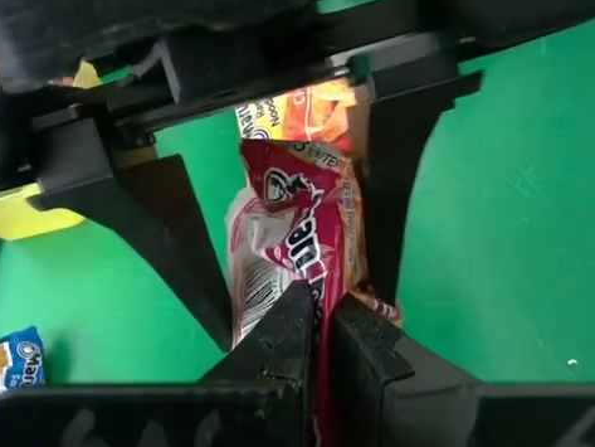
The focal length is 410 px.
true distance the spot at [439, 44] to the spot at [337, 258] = 6.2 centimetres
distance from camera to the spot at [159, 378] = 28.0 centimetres
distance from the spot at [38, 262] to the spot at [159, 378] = 19.3 centimetres
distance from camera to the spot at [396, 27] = 11.5 centimetres
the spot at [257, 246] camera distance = 12.5 centimetres
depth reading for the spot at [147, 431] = 3.5 centimetres
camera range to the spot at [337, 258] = 9.9 centimetres
